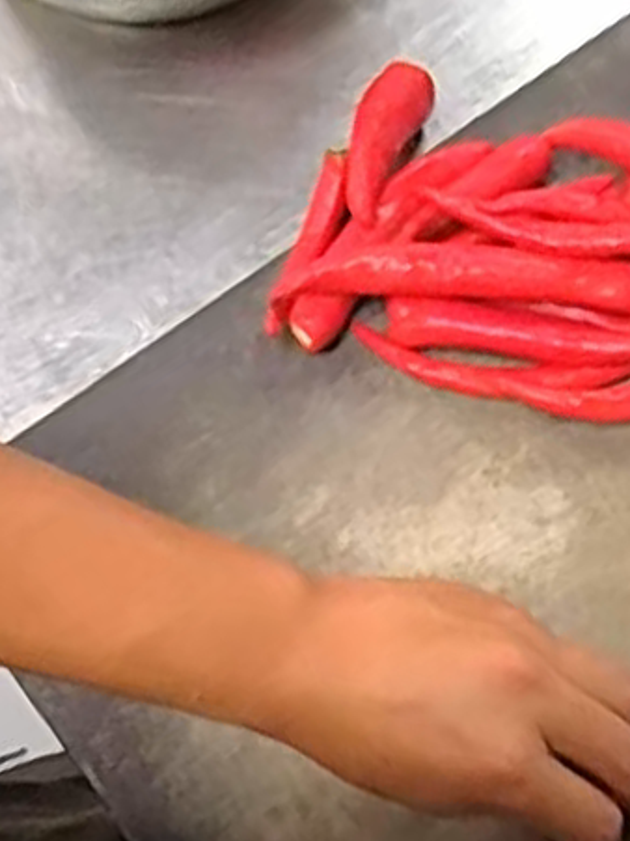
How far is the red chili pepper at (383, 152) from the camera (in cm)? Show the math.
Opposite edges: (423, 68), (350, 216)
Physical size: about 6.6 cm
Apparent size = sqrt((423 - 350)^2 + (216 - 68)^2) = 165 px
Focal length: about 1170 px
Distance = focal length * physical size / apparent size = 1170 * 6.6 / 165 = 46.8 cm
